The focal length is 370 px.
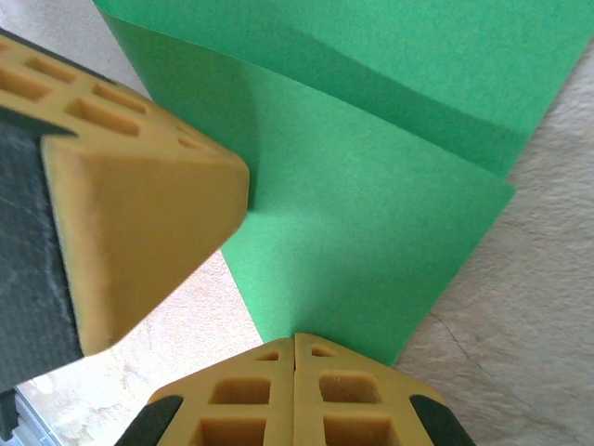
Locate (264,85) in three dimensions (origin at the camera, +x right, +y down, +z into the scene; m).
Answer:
(-0.006, -0.026, 0.071)

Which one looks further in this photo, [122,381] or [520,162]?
[122,381]

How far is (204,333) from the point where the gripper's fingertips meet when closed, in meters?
0.037

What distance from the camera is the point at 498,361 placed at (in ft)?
0.220

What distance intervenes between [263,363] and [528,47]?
0.071 metres

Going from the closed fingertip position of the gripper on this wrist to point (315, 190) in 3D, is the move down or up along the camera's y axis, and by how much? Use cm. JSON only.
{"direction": "up", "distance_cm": 4.0}

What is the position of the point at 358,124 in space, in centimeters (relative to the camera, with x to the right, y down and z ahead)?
(1.1, -1.7, 6.6)

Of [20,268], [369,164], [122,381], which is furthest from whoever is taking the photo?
[122,381]

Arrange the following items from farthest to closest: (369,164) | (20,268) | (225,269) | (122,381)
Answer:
1. (122,381)
2. (225,269)
3. (369,164)
4. (20,268)

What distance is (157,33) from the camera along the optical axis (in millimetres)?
77

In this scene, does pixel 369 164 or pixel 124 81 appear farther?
pixel 124 81

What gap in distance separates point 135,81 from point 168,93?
0.025 m

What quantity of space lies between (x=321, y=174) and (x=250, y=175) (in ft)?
0.056

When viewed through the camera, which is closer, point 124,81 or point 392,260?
point 392,260

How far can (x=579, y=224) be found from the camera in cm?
5.4

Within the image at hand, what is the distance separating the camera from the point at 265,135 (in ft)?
0.246

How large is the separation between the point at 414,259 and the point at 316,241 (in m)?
0.020

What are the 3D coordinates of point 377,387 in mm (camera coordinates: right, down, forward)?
(15, 31, 67)

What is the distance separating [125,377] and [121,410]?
2.6 centimetres

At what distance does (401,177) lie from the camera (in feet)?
0.211

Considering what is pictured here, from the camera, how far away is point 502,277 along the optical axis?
62 mm

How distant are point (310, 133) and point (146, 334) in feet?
0.350

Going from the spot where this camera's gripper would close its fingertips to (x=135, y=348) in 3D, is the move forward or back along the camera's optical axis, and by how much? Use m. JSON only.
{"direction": "forward", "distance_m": 0.052}

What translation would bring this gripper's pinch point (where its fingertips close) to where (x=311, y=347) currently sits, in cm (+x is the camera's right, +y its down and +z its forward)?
(0.3, -0.5, -1.1)

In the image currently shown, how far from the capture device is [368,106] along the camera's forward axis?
65mm

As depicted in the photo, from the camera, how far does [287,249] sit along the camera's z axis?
0.083 m

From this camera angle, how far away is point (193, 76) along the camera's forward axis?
7.7cm
